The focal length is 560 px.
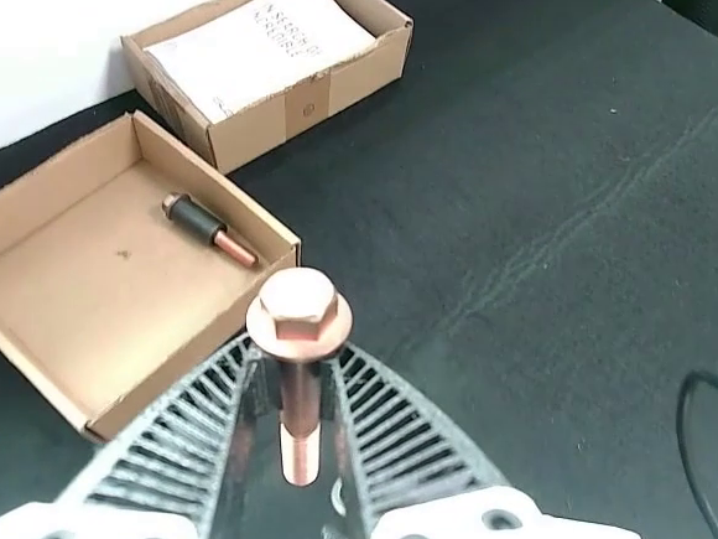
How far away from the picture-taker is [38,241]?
344 mm

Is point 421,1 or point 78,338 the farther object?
point 421,1

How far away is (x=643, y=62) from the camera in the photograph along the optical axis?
521mm

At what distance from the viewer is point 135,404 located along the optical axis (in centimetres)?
29.6

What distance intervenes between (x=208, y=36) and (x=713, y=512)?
45.5 centimetres

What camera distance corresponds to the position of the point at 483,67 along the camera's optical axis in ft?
1.608

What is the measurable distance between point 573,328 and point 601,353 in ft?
0.072

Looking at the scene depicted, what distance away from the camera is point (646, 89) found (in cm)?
50.2

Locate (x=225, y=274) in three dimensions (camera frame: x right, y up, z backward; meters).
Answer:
(-0.083, -0.003, -0.350)

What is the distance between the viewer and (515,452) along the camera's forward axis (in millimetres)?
323

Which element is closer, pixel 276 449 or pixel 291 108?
pixel 276 449

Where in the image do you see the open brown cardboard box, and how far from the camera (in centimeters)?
[83,276], 33.4 centimeters

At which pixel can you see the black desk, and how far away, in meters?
(553, 162), 0.443 meters

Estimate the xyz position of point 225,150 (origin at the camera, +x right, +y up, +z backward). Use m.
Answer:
(-0.090, 0.081, -0.380)

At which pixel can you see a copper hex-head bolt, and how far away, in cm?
(300, 311), 11.0 cm

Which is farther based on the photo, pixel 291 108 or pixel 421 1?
pixel 421 1

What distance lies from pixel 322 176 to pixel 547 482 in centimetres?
24.3

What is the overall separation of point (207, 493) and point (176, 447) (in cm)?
1.2

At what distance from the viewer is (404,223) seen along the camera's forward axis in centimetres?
39.4

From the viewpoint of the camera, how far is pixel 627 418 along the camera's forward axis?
343 millimetres
